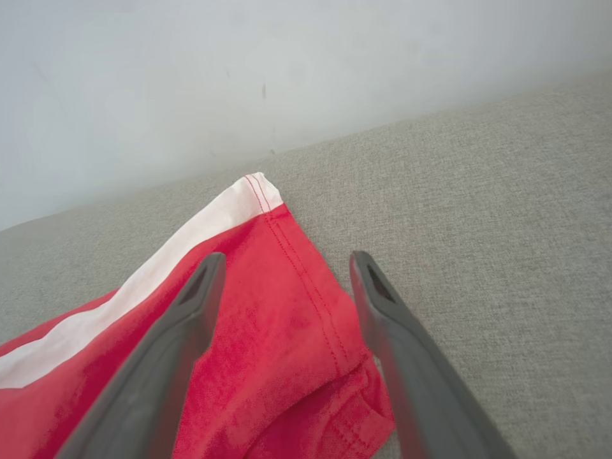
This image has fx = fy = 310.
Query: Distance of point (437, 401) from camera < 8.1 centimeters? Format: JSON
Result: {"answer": true}
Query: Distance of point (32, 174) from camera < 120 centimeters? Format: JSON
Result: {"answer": true}
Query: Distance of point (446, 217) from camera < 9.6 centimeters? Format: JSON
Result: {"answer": false}
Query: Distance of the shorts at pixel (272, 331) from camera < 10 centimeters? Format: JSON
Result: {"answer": false}
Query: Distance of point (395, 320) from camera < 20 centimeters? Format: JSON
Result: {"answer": true}
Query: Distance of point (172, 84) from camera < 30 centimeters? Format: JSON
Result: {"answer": false}
